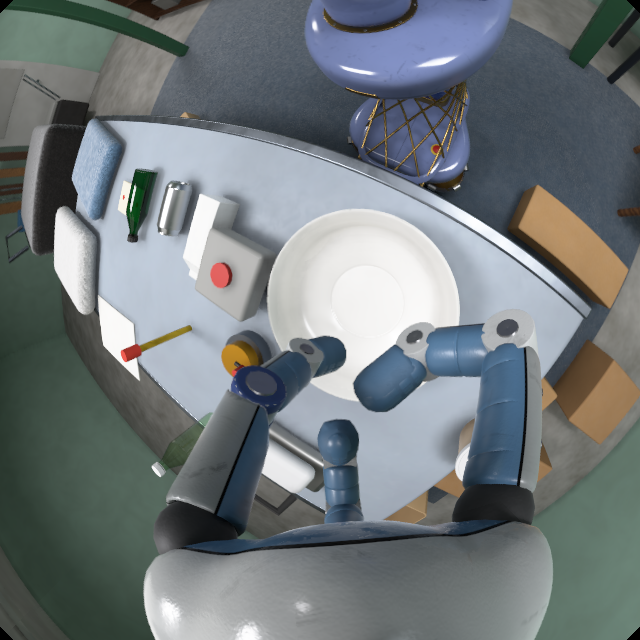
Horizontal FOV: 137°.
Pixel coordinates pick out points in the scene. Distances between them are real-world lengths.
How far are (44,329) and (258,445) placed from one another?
621.1 cm

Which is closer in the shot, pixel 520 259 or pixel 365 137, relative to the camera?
pixel 520 259

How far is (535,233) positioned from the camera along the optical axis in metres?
0.772

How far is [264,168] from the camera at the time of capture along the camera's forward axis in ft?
1.414

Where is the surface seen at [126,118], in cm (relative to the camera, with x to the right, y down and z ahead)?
(-64.1, -66.8, 53.6)

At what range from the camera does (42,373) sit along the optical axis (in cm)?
279.3

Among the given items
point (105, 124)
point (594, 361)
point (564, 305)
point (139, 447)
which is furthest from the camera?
point (139, 447)

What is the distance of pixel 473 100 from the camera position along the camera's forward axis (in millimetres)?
796

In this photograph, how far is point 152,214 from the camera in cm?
57.6

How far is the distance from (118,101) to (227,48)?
1770 millimetres

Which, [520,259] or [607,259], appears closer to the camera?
[520,259]

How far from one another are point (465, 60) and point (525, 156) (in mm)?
995

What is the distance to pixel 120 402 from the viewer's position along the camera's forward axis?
307.6 cm

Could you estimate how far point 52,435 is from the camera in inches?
87.58

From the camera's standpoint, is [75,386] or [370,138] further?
[75,386]

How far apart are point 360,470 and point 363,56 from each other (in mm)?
790

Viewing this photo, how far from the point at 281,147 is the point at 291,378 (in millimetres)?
460

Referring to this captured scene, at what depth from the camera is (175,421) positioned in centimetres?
242.5

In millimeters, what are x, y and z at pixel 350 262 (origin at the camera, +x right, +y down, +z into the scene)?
(48, -91, 412)

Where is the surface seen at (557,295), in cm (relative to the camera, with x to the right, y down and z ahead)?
(37.5, -3.9, 30.3)

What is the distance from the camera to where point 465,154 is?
2.427 feet

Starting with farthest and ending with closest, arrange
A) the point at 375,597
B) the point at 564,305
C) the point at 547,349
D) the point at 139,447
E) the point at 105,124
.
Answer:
1. the point at 139,447
2. the point at 105,124
3. the point at 547,349
4. the point at 564,305
5. the point at 375,597

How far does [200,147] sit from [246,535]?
4.017 metres
